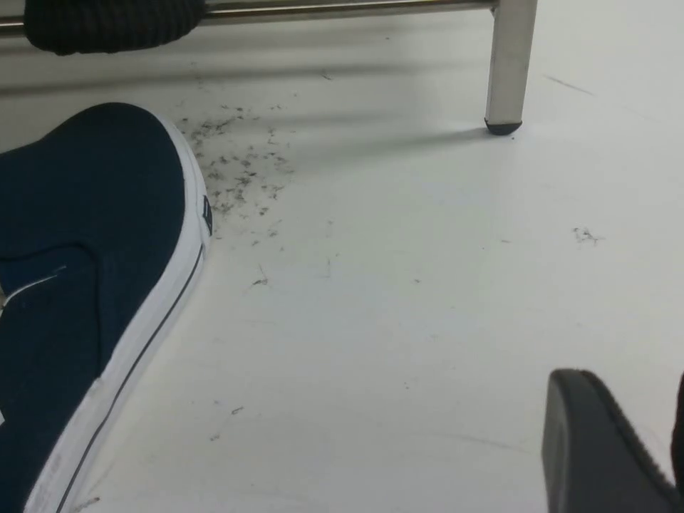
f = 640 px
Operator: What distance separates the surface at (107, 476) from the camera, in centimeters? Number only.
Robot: 24.3
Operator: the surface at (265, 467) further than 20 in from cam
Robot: No.
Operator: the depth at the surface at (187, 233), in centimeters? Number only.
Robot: 30.6
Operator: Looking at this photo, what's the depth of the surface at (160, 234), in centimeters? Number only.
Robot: 28.9
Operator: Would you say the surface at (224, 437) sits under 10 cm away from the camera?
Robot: No.
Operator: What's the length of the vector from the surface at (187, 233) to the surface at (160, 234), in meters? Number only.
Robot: 0.018
